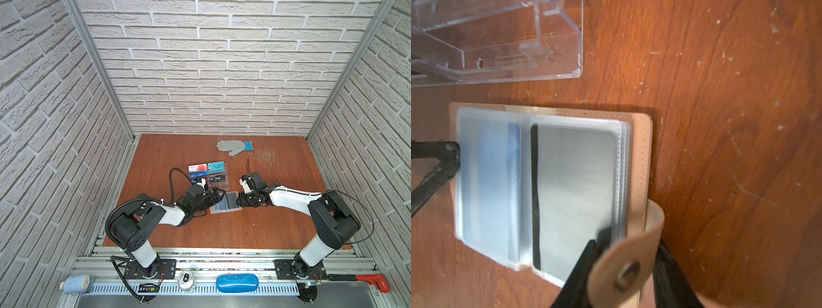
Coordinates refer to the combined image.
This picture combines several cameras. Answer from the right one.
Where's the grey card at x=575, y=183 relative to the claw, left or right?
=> Left
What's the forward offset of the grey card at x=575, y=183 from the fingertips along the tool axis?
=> Approximately 1.7 cm
